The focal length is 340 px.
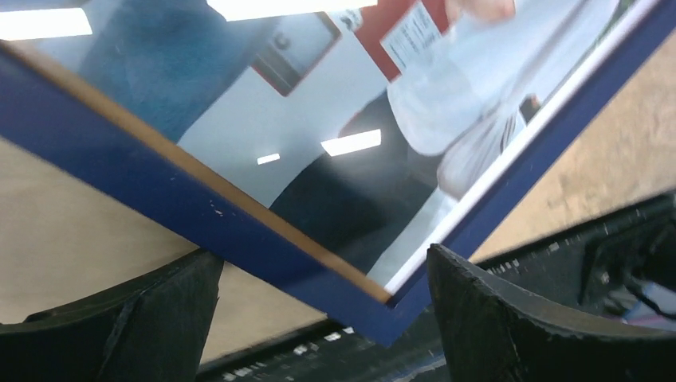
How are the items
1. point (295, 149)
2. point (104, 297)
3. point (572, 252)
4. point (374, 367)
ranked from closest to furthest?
point (104, 297), point (295, 149), point (374, 367), point (572, 252)

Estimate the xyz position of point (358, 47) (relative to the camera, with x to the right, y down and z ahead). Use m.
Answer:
(0.006, -0.060, 0.139)

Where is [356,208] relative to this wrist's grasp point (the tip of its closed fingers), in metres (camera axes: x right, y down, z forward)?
(0.014, -0.018, 0.016)

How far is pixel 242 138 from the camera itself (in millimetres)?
133

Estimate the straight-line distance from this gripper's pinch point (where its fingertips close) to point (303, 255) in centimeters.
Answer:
1.4

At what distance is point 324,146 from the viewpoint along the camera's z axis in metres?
0.15

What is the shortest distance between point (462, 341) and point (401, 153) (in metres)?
0.09

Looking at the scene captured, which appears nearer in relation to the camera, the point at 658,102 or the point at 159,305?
the point at 159,305

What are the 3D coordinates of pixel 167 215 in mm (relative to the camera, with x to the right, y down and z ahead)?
(-65, 8, 126)

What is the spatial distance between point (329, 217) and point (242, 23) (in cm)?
8.6

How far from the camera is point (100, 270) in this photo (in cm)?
13.0

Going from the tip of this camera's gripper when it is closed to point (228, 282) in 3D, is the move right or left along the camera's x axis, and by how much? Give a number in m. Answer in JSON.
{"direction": "left", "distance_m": 0.044}

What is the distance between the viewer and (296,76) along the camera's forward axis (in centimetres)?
13.4

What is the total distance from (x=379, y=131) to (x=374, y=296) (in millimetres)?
89

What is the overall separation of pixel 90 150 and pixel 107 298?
5.3 cm

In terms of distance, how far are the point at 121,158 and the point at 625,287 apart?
437 millimetres

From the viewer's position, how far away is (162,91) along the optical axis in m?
0.12

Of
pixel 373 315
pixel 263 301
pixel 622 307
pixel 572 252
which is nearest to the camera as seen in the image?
pixel 263 301

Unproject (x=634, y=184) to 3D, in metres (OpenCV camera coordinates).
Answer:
(0.235, -0.008, 0.274)

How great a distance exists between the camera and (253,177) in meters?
0.14

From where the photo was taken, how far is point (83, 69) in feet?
0.34

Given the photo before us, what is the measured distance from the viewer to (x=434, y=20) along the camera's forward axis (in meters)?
0.15

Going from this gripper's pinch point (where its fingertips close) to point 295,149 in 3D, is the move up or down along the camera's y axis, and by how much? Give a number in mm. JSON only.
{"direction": "up", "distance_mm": 43}

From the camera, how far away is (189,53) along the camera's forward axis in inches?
4.52

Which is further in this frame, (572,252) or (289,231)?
(572,252)

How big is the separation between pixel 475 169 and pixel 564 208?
10.8 centimetres

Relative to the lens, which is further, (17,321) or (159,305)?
(17,321)
